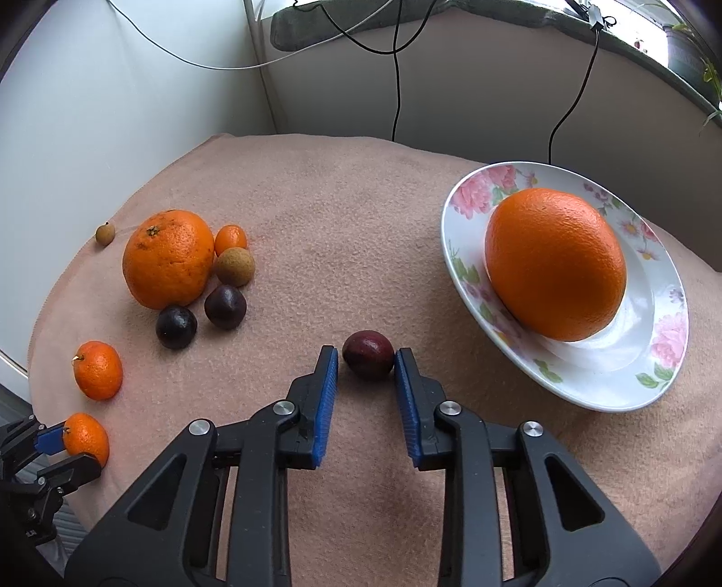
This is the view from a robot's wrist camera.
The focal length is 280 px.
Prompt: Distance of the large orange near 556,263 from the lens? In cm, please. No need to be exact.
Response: 9 cm

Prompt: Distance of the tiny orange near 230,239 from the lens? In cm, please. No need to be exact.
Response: 17 cm

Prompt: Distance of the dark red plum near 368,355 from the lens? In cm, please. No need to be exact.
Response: 11 cm

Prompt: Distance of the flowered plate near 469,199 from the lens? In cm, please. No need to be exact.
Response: 16 cm

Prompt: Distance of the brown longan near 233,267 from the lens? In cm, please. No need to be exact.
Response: 16 cm

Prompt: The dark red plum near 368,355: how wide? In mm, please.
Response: 24 mm

